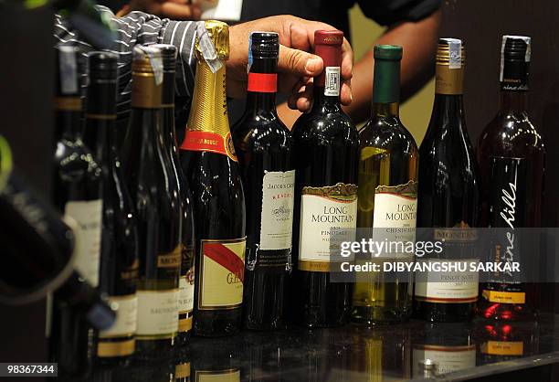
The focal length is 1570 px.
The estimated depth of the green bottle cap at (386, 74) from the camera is 1.65 metres.
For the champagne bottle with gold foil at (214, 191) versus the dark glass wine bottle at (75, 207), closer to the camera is the dark glass wine bottle.
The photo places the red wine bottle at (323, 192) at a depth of 1.61 metres.
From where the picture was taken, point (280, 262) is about 1.61 metres away.
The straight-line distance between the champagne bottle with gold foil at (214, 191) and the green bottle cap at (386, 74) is 0.23 metres.
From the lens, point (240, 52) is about 1.69 metres away.
